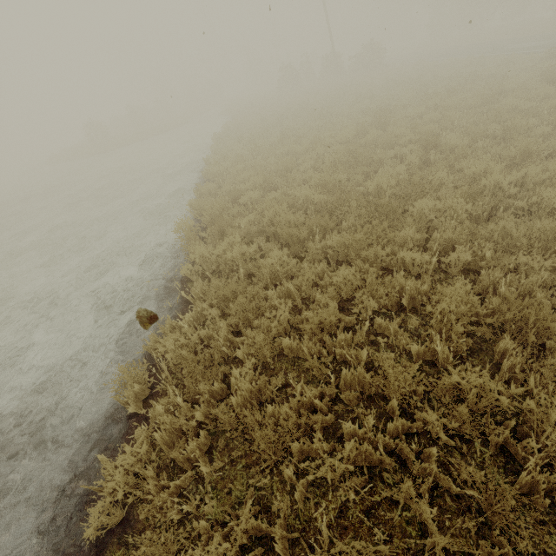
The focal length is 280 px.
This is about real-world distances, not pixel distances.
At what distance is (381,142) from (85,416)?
10.1 meters

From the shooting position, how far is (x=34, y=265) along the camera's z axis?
349 inches

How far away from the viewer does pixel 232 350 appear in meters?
4.12

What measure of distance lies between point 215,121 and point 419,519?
33437 mm

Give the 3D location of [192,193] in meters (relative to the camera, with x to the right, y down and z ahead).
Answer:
(-3.37, -3.33, 10.95)

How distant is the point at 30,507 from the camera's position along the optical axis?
312 centimetres

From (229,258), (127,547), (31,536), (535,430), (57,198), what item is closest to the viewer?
(535,430)

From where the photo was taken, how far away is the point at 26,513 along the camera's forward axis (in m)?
3.08

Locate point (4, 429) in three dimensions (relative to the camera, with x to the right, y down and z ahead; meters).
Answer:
(-3.98, 2.21, 4.05)

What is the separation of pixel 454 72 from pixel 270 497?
829 inches

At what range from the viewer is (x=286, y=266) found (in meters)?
5.00

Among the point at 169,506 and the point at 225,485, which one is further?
the point at 225,485

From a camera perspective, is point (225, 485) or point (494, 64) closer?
point (225, 485)

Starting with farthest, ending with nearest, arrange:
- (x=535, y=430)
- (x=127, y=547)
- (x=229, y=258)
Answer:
(x=229, y=258) → (x=127, y=547) → (x=535, y=430)

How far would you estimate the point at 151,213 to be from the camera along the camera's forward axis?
1037 centimetres

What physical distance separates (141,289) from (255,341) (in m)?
3.90

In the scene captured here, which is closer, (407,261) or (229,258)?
(407,261)

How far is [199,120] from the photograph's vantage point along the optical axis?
3322 cm

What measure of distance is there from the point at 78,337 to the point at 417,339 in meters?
5.99

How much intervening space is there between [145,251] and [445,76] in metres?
20.2

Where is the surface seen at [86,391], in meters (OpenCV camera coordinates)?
(-2.96, 1.75, 4.29)
